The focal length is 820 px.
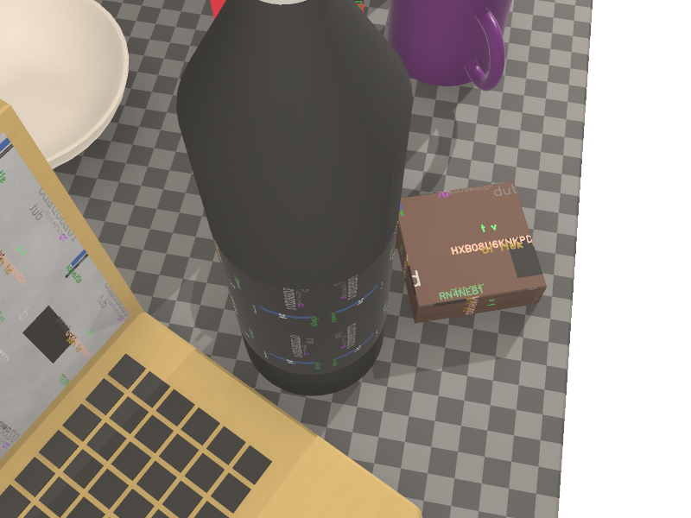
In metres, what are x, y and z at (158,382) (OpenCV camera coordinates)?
(-0.110, 0.073, 0.483)

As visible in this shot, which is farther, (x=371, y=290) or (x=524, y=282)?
(x=524, y=282)

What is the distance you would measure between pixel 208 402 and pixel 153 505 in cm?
6.4

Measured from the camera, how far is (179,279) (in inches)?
20.77

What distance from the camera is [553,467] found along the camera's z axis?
1.557 ft

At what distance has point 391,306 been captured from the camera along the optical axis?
52.0 cm

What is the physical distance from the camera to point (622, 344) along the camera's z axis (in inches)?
53.57

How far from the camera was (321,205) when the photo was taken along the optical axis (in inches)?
11.54

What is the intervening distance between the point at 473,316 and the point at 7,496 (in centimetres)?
29.2

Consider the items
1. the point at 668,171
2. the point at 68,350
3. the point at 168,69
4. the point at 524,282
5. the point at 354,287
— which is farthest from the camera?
the point at 668,171

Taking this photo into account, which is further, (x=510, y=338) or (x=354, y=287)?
(x=510, y=338)

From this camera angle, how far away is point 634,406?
1.314 metres

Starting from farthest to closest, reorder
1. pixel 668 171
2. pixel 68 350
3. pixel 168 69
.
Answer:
pixel 668 171 > pixel 168 69 > pixel 68 350

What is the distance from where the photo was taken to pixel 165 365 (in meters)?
0.489

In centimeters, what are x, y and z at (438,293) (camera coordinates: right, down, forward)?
(5.6, 2.1, 49.5)

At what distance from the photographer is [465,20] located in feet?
1.763

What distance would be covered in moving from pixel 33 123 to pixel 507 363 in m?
0.365

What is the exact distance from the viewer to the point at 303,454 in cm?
46.6

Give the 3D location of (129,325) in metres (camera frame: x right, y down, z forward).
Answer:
(-0.132, 0.041, 0.500)

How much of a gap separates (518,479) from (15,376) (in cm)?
28.4

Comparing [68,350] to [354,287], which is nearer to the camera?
[354,287]

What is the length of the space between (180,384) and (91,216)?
142 mm

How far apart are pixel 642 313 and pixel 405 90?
1.198 m
